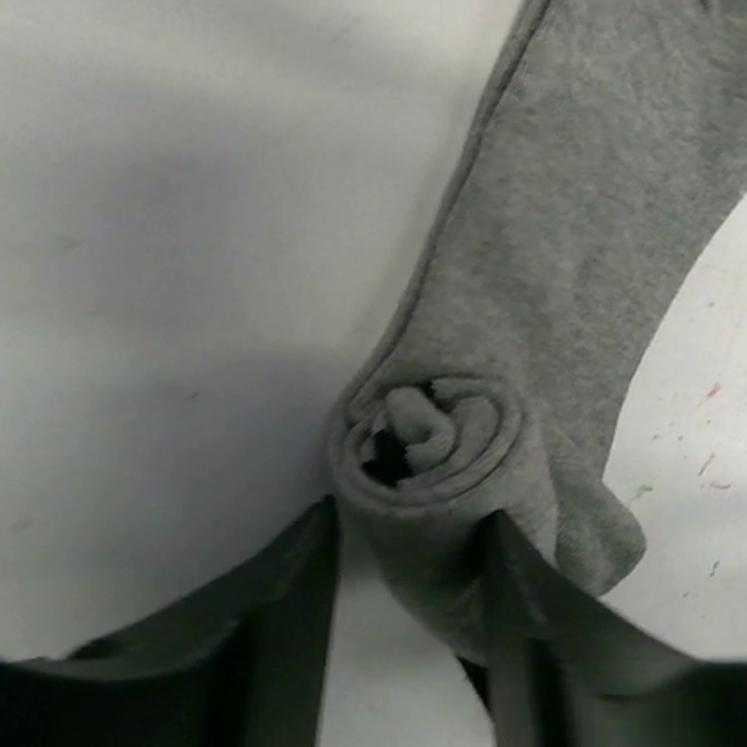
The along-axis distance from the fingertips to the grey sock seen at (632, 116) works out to 7.6 centimeters.
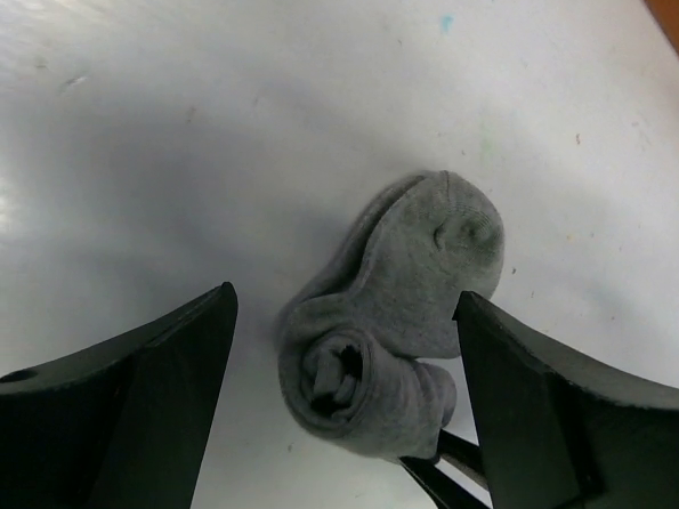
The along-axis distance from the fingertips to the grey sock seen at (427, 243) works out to 4.0 centimeters.
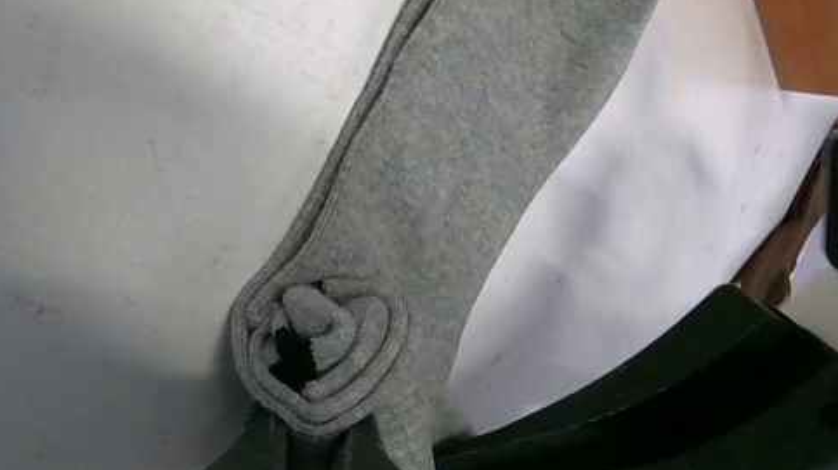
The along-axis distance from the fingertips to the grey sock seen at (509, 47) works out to 8.2 centimeters.
